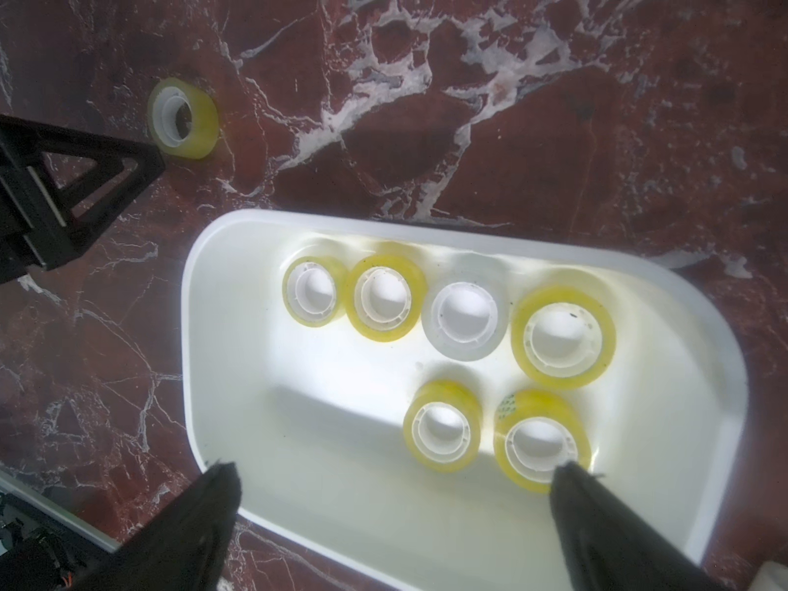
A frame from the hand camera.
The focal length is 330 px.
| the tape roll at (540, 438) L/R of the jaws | right |
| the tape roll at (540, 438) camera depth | 19.6 cm |
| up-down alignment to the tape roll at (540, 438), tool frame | down 7.2 cm |
